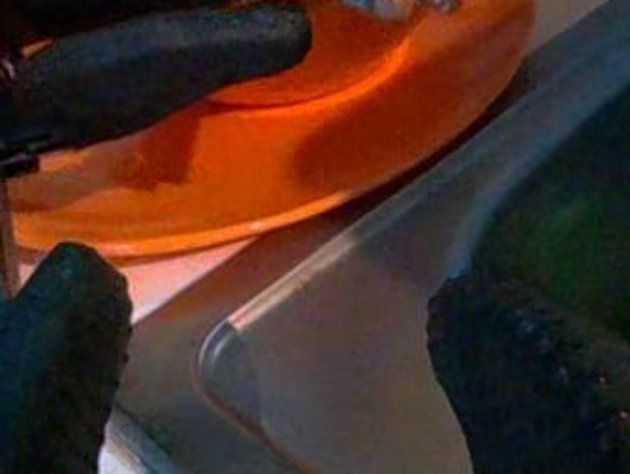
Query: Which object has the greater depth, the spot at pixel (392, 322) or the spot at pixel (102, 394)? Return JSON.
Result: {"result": "spot at pixel (392, 322)"}
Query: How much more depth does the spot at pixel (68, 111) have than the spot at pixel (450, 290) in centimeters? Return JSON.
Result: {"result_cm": 4.4}
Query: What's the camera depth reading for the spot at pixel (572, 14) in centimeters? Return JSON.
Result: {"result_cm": 30.8}
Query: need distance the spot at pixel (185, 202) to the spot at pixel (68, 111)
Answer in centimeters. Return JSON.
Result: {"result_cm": 8.5}
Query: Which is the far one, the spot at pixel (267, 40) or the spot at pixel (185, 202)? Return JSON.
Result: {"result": "spot at pixel (185, 202)"}
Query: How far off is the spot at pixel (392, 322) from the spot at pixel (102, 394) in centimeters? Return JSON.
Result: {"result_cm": 11.2}
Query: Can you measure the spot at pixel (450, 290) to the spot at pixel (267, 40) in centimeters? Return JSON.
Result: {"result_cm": 7.6}
